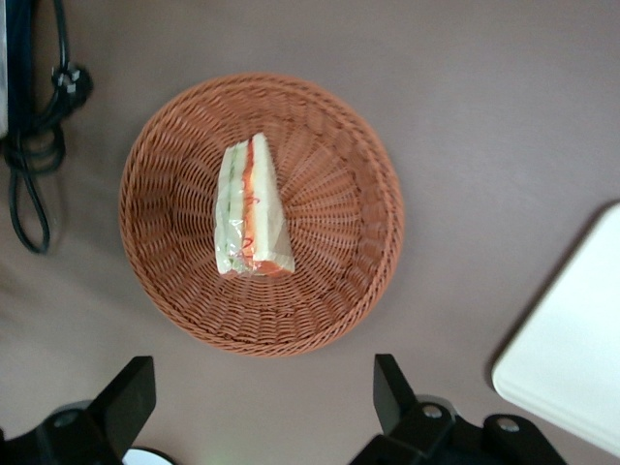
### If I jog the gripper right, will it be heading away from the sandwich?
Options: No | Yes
Yes

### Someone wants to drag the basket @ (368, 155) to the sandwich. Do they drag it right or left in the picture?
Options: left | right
left

